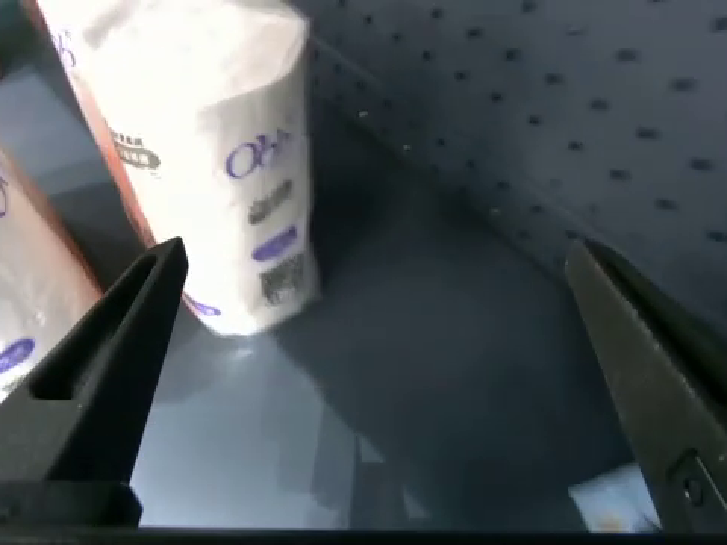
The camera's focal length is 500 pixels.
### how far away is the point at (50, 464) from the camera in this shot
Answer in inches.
2.6

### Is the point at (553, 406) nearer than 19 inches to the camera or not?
Yes.

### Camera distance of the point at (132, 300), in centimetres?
10.1

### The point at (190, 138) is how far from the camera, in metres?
0.156

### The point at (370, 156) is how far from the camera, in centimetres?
36.9

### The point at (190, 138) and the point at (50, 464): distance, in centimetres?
11.4

